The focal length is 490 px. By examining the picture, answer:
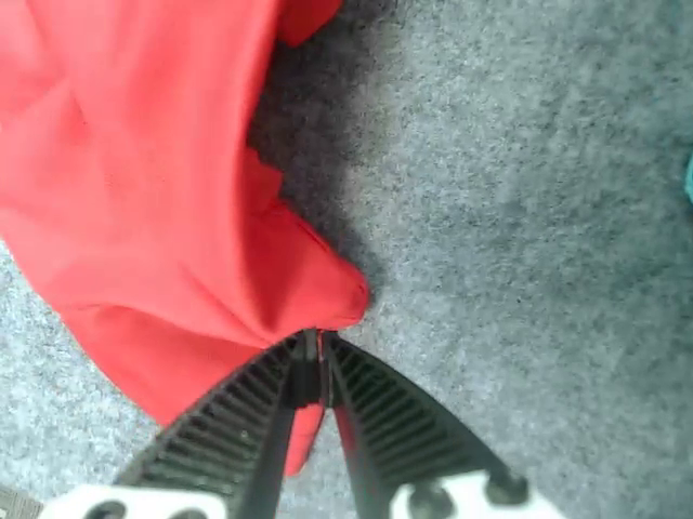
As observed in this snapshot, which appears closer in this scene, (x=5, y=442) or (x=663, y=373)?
(x=663, y=373)

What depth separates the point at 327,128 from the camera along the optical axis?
18.5 centimetres

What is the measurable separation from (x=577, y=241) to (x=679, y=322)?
44mm

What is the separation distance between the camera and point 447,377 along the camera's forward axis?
0.187 m

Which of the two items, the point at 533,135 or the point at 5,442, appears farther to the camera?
the point at 5,442

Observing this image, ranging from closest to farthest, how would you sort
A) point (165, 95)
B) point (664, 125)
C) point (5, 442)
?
point (165, 95), point (664, 125), point (5, 442)

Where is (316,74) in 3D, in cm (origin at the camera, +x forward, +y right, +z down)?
(18.4, -1.1, -7.0)

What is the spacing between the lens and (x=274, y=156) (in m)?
0.190

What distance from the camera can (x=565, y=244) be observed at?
17.4cm

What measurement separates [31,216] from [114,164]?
5.7 centimetres

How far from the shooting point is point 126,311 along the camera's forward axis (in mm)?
177

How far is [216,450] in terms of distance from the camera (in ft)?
0.283

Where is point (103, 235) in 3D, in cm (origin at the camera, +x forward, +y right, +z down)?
(18.3, -9.0, -1.0)

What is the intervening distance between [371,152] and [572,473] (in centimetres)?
13.9

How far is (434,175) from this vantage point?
0.180 m

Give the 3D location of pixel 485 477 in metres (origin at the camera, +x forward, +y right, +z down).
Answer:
(0.078, 0.022, 0.034)

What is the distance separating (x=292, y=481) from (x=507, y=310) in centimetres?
11.2

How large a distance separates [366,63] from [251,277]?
0.093 metres

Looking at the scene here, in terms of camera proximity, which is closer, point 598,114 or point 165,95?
point 165,95

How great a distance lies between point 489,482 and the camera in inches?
3.00

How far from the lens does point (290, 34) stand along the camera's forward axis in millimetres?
161

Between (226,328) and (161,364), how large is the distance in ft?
0.158

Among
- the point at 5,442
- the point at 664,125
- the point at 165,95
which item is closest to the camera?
the point at 165,95
